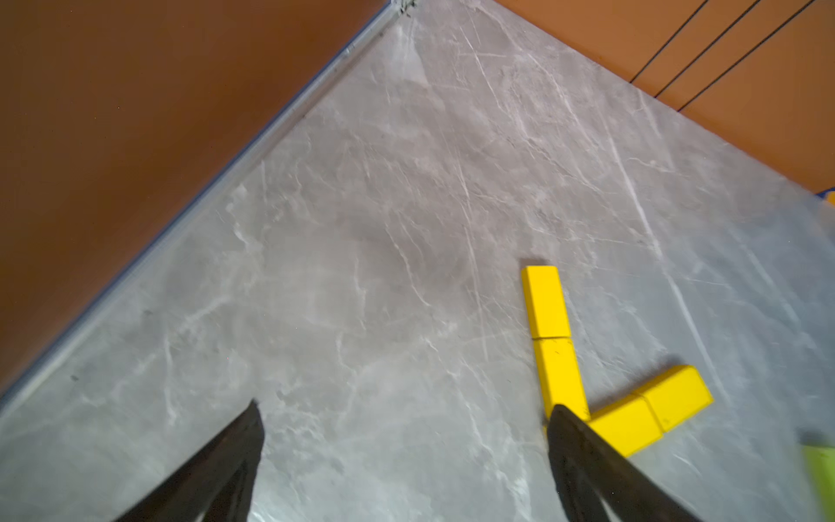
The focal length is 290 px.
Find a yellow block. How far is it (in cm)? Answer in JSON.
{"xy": [540, 278], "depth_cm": 26.6}
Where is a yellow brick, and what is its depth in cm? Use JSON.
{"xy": [676, 394], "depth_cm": 25.1}
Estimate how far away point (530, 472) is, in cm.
22.8
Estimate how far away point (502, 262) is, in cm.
28.2
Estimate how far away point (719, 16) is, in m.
0.314
